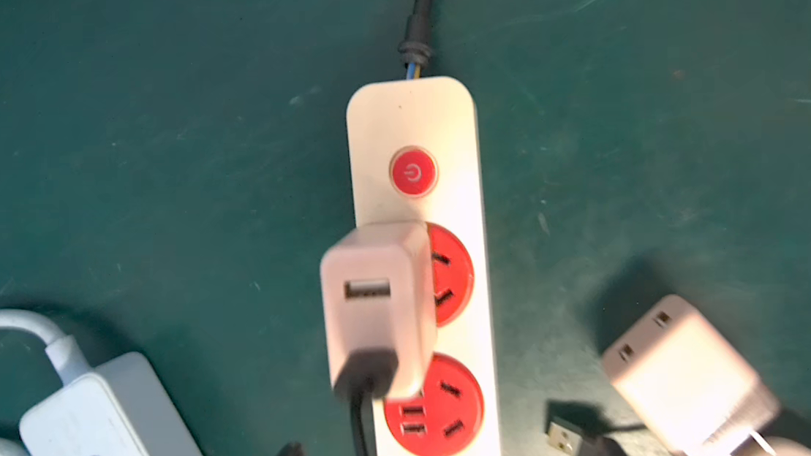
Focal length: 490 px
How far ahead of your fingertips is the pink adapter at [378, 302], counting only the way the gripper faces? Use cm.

3.8cm from the fingertips.

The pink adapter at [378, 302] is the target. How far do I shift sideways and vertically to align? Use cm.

Adjust 1.8cm to the left and 0.1cm up.

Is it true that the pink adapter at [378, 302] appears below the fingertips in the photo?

No.

